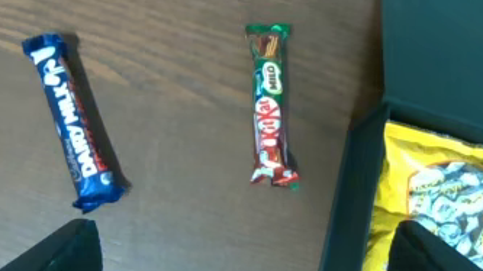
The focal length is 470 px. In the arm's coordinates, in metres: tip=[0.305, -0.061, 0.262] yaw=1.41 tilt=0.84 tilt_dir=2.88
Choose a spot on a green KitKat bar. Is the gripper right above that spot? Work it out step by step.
Green KitKat bar: at (269, 102)
Where the gripper would land: (197, 259)
Offset right in the image ≈ 0.049 m
Offset up in the image ≈ 0.115 m
Image right, in the arm's axes = (cos(yaw), sin(yaw)) = (cos(1.41), sin(1.41)) = (0.160, 0.987)
Image up, in the arm's axes = (-sin(yaw), cos(yaw)) = (-0.987, 0.160)
Move = offset right × image right + offset up × image up = 0.049 × (0.160, 0.987) + 0.115 × (-0.987, 0.160) = (-0.106, 0.067) m
New position = tip + move = (0.305, -0.061) + (-0.106, 0.067) = (0.199, 0.006) m
Length of the move = √((-0.106)² + 0.067²) = 0.125 m
Lined up (within 0.02 m)? 0.125 ≥ 0.02, so no
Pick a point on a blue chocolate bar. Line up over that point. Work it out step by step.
Blue chocolate bar: at (77, 121)
Where the gripper would land: (197, 259)
Offset right in the image ≈ -0.093 m
Offset up in the image ≈ 0.094 m
Image right, in the arm's axes = (cos(yaw), sin(yaw)) = (cos(1.41), sin(1.41)) = (0.160, 0.987)
Image up, in the arm's axes = (-sin(yaw), cos(yaw)) = (-0.987, 0.160)
Move = offset right × image right + offset up × image up = -0.093 × (0.160, 0.987) + 0.094 × (-0.987, 0.160) = (-0.108, -0.077) m
New position = tip + move = (0.305, -0.061) + (-0.108, -0.077) = (0.197, -0.138) m
Length of the move = √((-0.108)² + (-0.077)²) = 0.133 m
Lined up before moving (within 0.02 m)? 0.133 ≥ 0.02, so no
